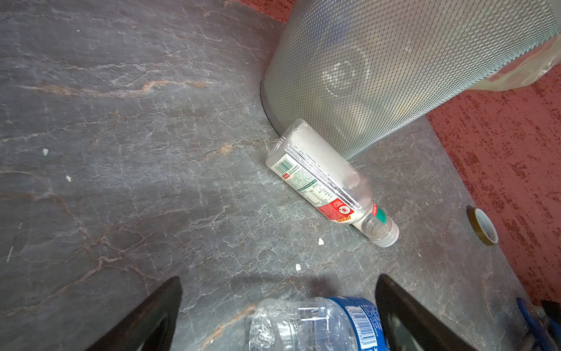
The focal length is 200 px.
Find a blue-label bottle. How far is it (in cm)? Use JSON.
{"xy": [318, 325], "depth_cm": 17.6}
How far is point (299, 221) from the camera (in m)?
0.260
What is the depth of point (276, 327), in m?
0.193
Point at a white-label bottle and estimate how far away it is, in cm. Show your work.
Location: (324, 182)
Endpoints: (319, 210), (355, 169)
Size in the image = sqrt((355 - 319)^2 + (210 - 169)^2) = 55 px
Real size: about 6.9 cm
Distance = focal length * real size / size in the image = 200 * 6.9 / 55 = 25.1 cm
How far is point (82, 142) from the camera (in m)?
0.183
